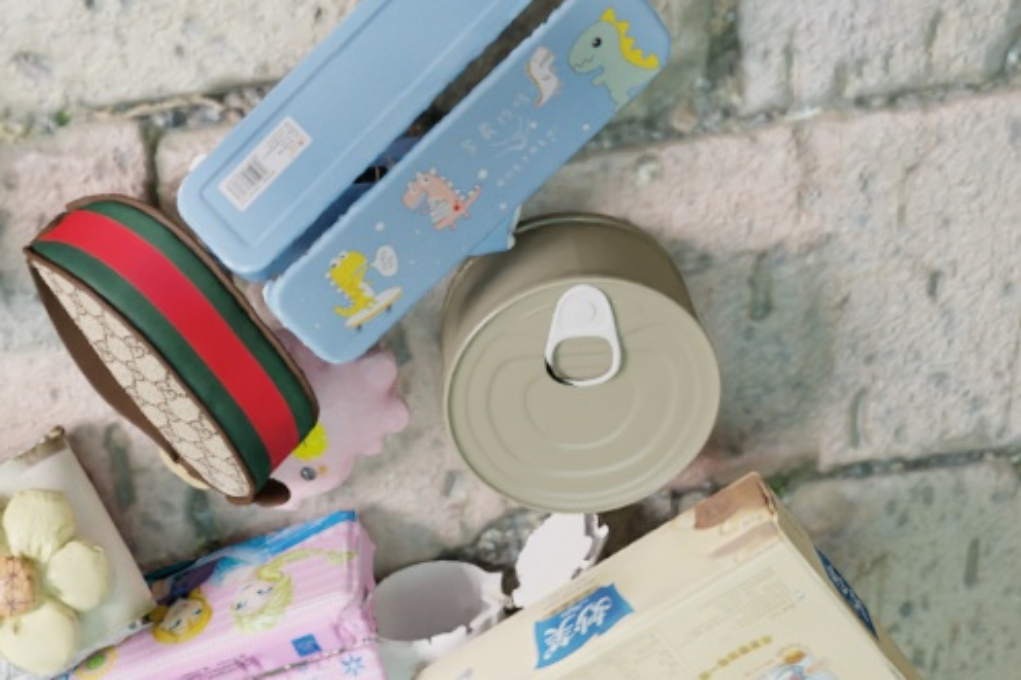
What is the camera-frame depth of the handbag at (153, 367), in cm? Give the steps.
Edges: (50, 221), (288, 498)
Real span parallel to the image plane ≈ 17.0 cm
Span in the image = √((288 - 50)² + (498 - 221)²) = 365 px
Focal length ≈ 1890 px
Distance = focal length × real span / span in the image = 1890 × 17.0 / 365 = 88.0 cm
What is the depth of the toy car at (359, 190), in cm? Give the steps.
Edges: (207, 252), (515, 210)
Real span parallel to the image plane ≈ 14.2 cm
Span in the image = √((515 - 207)² + (252 - 210)²) = 311 px
Distance = focal length × real span / span in the image = 1890 × 14.2 / 311 = 86.3 cm
